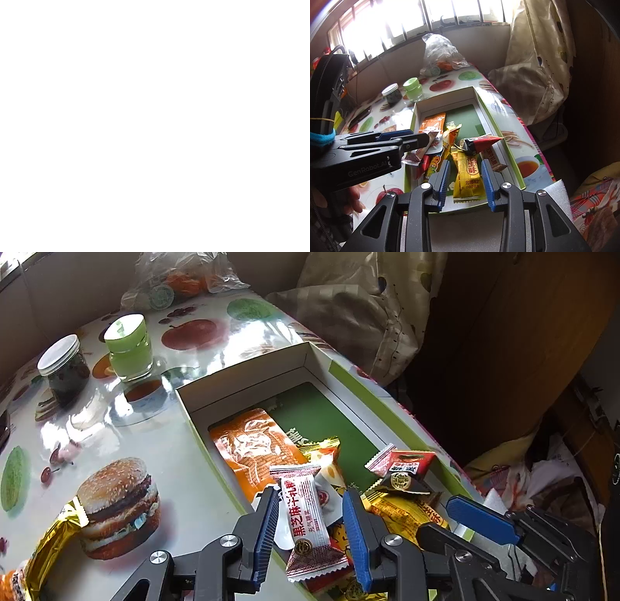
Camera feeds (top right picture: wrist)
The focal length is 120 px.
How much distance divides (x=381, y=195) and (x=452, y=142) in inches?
6.90

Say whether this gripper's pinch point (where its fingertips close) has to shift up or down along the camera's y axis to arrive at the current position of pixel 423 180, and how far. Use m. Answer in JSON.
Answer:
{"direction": "down", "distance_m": 0.034}

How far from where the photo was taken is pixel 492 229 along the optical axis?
0.104 metres

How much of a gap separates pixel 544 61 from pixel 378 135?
0.587 metres

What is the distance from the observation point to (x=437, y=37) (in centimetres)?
35.3

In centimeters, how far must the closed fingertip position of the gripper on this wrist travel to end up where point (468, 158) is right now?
1.5

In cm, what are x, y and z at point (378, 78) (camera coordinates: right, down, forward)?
(-51.5, -31.7, 52.2)

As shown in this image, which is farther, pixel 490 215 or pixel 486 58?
pixel 486 58

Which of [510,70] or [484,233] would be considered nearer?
[484,233]

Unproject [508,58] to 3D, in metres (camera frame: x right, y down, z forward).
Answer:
(0.241, -0.407, 0.539)

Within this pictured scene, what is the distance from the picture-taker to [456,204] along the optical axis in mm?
140

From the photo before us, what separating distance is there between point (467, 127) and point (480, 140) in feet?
0.281

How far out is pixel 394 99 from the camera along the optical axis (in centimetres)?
38.0

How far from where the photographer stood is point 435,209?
0.063m

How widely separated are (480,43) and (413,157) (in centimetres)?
65.1

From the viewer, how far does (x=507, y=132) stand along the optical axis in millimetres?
208

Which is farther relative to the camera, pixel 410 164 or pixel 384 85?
pixel 384 85

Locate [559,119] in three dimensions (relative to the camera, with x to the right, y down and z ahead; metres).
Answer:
(0.518, -0.067, 0.490)

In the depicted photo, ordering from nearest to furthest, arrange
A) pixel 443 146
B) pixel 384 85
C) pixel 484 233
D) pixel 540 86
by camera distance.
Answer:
pixel 484 233 → pixel 443 146 → pixel 540 86 → pixel 384 85

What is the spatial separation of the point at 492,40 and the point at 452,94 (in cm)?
50.9

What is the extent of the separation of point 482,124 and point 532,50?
1.819 ft

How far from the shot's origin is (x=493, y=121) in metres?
0.188

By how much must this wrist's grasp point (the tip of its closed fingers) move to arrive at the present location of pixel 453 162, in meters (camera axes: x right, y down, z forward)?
(-0.019, 0.012, 0.054)

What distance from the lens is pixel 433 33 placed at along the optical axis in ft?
1.458

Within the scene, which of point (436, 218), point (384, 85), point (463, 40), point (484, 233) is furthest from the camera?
point (384, 85)

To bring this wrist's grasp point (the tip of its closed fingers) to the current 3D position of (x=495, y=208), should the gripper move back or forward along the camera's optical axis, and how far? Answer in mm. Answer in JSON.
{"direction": "back", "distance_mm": 64}

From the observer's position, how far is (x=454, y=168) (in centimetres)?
17.7
